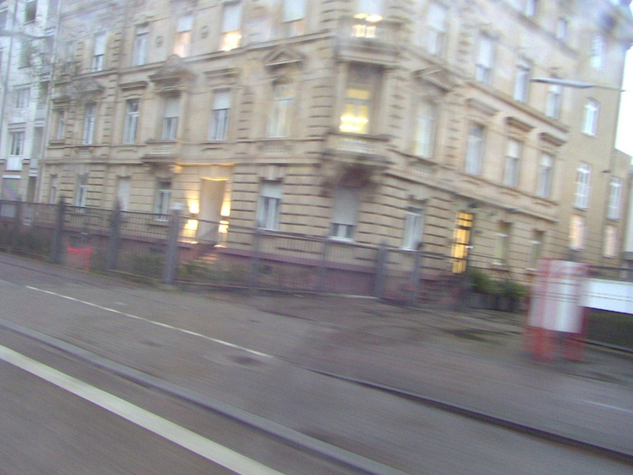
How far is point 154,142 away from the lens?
19901 millimetres

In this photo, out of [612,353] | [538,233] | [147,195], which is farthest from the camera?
[538,233]

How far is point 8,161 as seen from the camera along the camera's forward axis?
27.0 meters

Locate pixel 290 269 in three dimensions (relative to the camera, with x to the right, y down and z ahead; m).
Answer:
(-1.00, 1.19, 16.22)

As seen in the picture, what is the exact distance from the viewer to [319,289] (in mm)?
14705

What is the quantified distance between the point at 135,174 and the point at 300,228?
33.2 ft

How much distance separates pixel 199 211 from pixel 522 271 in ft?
52.6

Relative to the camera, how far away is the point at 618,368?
26.4 ft

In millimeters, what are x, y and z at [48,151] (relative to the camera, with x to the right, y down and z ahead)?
(-16077, -4986, 24706)

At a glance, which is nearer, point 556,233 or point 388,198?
point 388,198

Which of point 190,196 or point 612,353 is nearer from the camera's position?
point 612,353

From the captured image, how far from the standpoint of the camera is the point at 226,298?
36.6ft

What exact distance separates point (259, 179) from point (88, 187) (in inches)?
444

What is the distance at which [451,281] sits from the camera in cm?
1787

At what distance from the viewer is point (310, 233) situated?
16056 millimetres

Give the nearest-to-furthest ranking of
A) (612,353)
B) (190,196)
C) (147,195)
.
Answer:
1. (612,353)
2. (190,196)
3. (147,195)

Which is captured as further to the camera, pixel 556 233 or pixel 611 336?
pixel 556 233

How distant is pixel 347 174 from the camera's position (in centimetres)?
1620

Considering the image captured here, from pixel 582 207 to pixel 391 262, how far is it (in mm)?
15040

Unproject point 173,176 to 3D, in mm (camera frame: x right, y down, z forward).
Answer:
(-6752, -2770, 19769)

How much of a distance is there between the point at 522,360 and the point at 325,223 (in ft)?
30.4

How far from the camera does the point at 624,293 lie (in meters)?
9.74

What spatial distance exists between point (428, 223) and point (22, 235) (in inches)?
619
